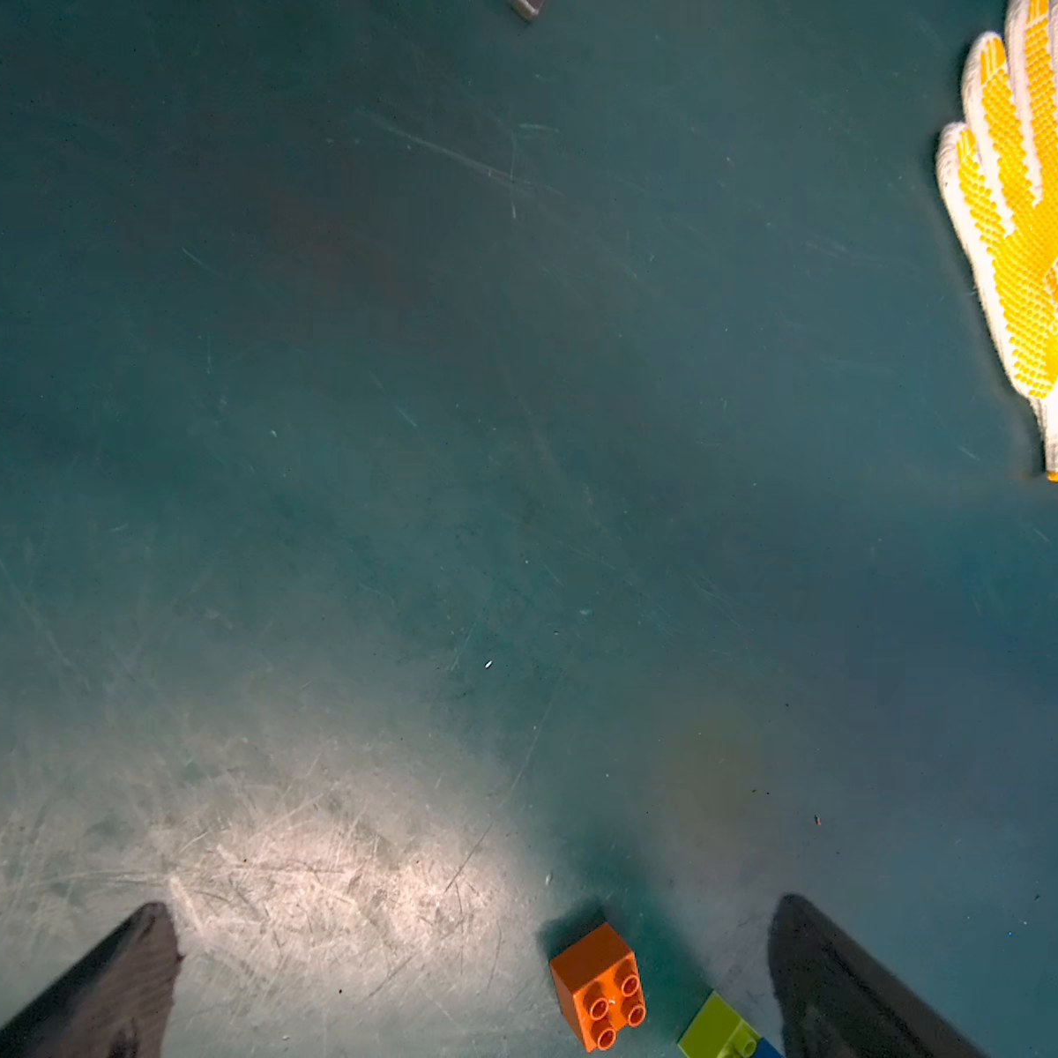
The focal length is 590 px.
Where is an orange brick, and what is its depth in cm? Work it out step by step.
Pixel: (597, 979)
Opposite edges: (563, 1012), (637, 967)
Apparent size = √((637 − 563)² + (1012 − 967)²) = 87 px
Actual size ≈ 3.5 cm
Depth = focal length × actual size / apparent size = 590 × 3.5 / 87 = 23.7 cm
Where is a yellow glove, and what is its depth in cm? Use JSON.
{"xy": [1038, 196], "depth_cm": 28.9}
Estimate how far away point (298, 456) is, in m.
0.184
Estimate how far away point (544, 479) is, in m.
0.220
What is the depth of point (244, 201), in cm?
16.8
